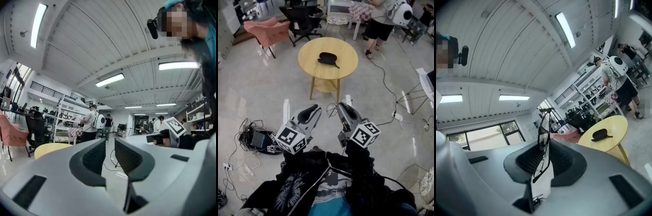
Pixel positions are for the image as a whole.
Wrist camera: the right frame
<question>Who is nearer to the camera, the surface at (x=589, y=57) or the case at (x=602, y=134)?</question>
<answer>The case at (x=602, y=134).</answer>
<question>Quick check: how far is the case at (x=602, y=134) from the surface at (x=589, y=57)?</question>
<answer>9.5 m.</answer>
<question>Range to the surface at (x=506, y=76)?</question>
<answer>1.6 m.</answer>
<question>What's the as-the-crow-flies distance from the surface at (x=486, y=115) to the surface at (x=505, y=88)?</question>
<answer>1.6 m.</answer>
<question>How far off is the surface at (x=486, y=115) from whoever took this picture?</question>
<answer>2.2 m.</answer>
